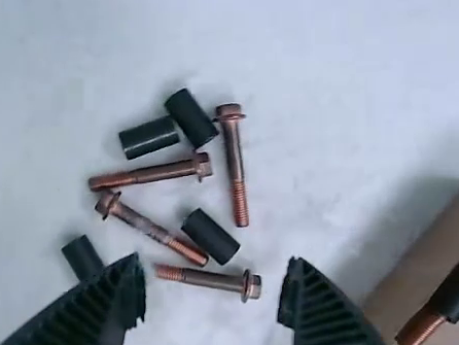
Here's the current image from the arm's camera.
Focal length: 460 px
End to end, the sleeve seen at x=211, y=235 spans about 0.035 meters.
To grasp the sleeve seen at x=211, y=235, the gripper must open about 0.018 meters.
